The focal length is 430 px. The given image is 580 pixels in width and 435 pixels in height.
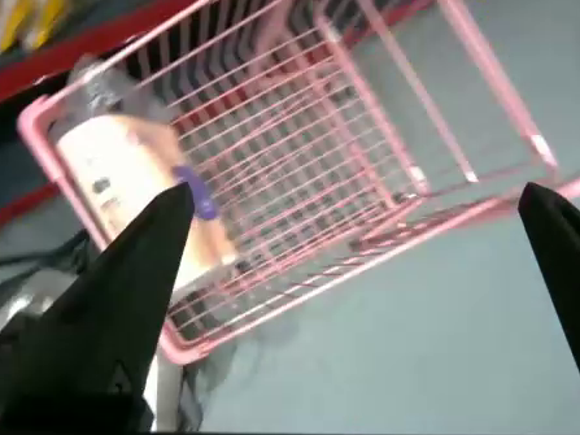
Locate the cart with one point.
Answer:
[297, 135]

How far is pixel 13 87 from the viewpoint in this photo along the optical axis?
702mm

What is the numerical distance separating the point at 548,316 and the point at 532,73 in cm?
73.4

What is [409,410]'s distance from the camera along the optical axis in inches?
47.13

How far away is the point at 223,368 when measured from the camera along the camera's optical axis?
1.162 metres

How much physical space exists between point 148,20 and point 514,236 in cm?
107.8

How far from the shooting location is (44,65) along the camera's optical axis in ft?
2.297

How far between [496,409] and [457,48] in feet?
3.532

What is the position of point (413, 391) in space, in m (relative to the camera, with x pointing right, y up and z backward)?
(0.354, -0.498, -1.195)

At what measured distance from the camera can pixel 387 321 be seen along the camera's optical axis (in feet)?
3.885

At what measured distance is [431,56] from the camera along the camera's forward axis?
48.90 inches

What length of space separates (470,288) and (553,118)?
0.592 metres

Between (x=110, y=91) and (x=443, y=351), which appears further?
(x=443, y=351)

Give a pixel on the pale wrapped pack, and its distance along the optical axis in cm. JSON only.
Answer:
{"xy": [122, 174], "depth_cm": 45.2}

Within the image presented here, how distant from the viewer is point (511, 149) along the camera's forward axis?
4.093ft

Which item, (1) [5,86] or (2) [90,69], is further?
(1) [5,86]

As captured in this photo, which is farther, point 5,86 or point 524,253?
point 524,253

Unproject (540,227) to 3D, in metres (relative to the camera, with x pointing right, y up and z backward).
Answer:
(0.069, -0.003, -0.111)

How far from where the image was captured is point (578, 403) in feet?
4.002
